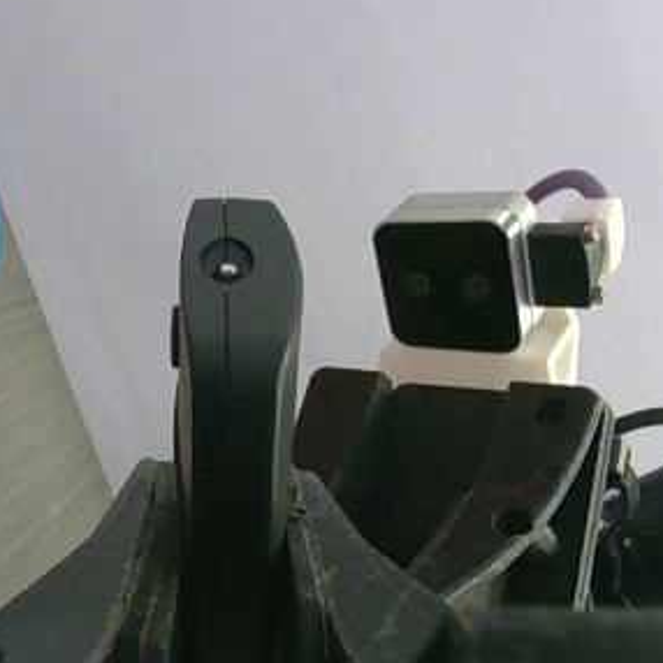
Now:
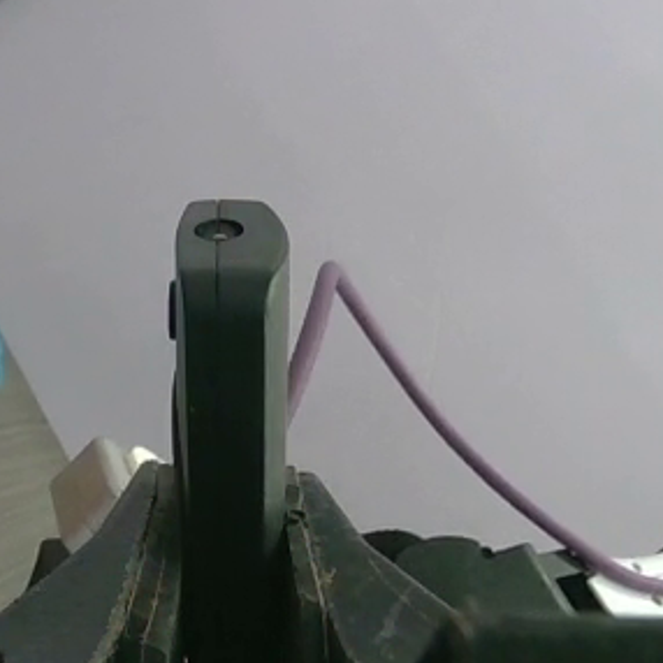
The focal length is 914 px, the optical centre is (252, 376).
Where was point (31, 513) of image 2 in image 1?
[13, 426]
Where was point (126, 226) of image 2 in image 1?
[161, 82]
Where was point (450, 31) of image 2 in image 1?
out of view
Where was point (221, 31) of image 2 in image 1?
out of view
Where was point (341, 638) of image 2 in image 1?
on the gripper
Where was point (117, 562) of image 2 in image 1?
on the gripper
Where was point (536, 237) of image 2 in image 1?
[632, 190]
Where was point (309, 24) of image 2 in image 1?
out of view
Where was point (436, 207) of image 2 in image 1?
[527, 131]
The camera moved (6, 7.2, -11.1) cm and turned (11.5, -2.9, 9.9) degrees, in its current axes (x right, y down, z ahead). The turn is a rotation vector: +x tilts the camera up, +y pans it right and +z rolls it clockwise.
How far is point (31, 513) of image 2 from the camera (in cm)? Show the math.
Same point in image 1: (13, 426)
Lens distortion: small
Without the rotation = (13, 426) rotated by (-11.5, 2.9, -9.9) degrees = (83, 650)
Parallax in y = 650 - 513 = 137 px
Pixels from centre = 650 - 376 = 274 px
Depth = (focal length * move down - pixels from centre * move ahead) / parallax = (914 * 7.2 - 274 * (-11.1)) / 137 = (6580.8 - (-3041.4)) / 137 = 9622.2 / 137 = 70.2 cm
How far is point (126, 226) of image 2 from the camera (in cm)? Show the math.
Same point in image 1: (161, 82)
Lens distortion: small
Without the rotation = (161, 82) rotated by (-11.5, 2.9, -9.9) degrees = (179, 290)
Parallax in y = 290 - 226 = 64 px
Pixels from centre = 290 - 376 = -86 px
Depth = (focal length * move down - pixels from centre * move ahead) / parallax = (914 * 7.2 - (-86) * (-11.1)) / 64 = (6580.8 - 954.6) / 64 = 5626.2 / 64 = 87.9 cm
